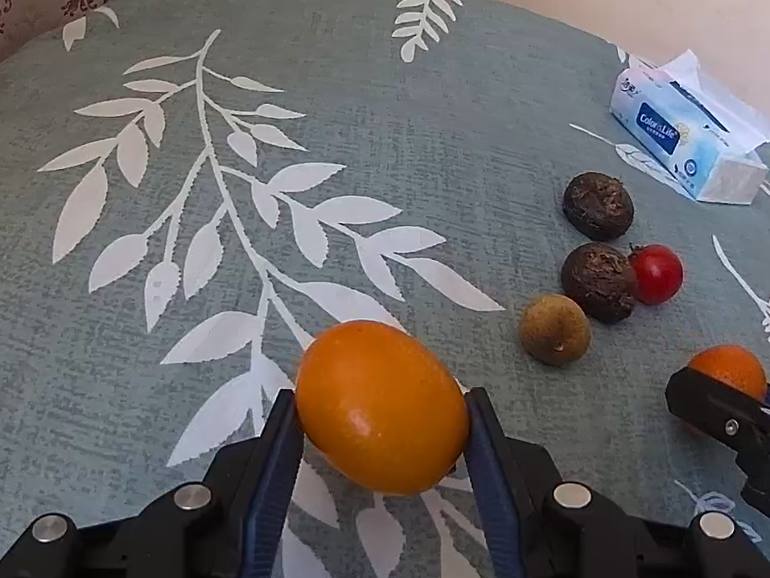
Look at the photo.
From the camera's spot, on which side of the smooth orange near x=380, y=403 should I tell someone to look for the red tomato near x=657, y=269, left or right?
Right.
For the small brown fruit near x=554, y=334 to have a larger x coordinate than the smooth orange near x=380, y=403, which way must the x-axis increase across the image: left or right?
Right.
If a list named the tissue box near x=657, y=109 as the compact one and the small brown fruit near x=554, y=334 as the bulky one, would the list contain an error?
Yes.
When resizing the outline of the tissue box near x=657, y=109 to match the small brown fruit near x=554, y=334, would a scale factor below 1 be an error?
No.
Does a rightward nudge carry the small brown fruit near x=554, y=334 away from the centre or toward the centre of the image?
Away from the centre.
